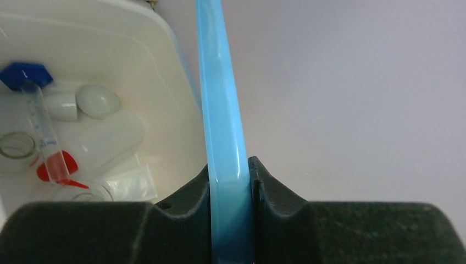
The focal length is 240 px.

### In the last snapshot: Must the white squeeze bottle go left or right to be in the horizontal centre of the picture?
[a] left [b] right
[b] right

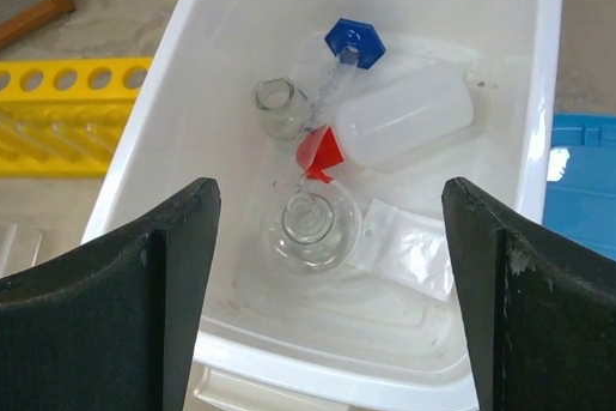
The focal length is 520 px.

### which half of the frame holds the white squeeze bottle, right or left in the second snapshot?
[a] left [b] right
[b] right

